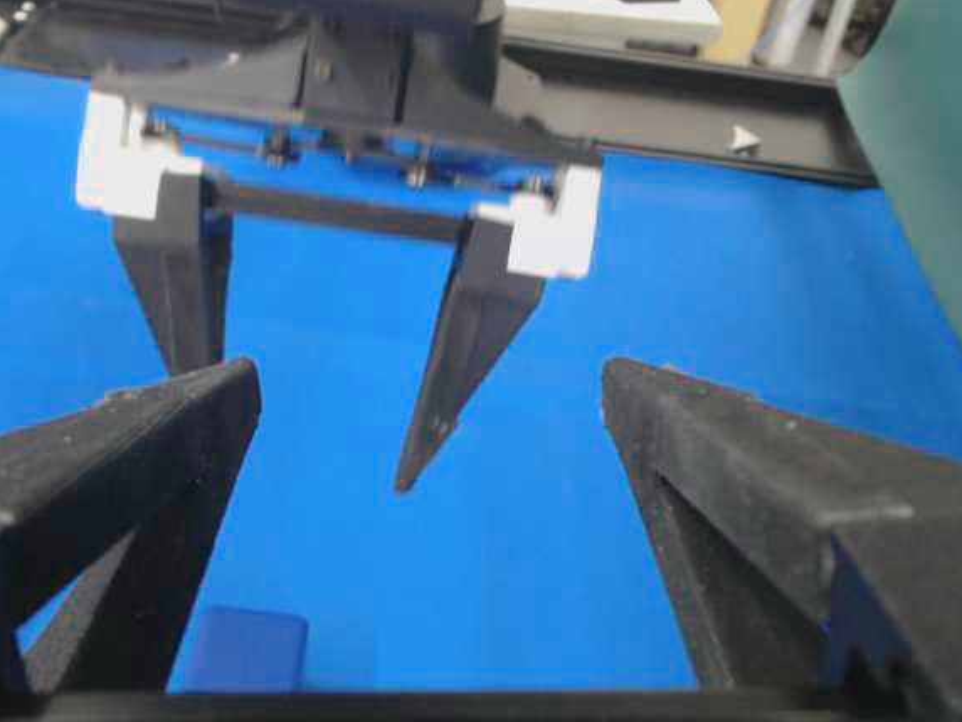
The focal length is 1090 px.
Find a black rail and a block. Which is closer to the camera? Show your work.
Black rail: pixel (708, 127), depth ≈ 87.1 cm
Block: pixel (246, 648), depth ≈ 37.0 cm
Depths: 37.0 < 87.1
Closer: block
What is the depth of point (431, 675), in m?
0.447
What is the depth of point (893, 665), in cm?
8.3
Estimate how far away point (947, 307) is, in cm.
71.8
